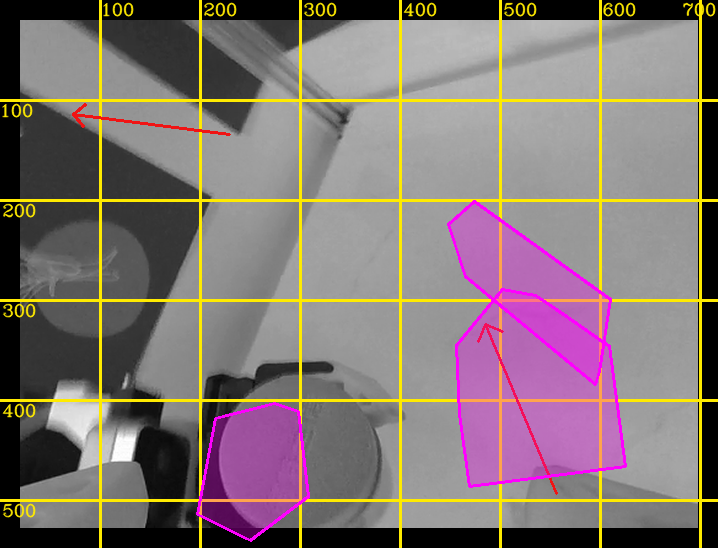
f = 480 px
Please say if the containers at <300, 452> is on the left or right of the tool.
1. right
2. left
2
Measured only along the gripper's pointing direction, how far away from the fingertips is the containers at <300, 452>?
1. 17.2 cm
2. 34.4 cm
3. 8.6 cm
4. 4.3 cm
4
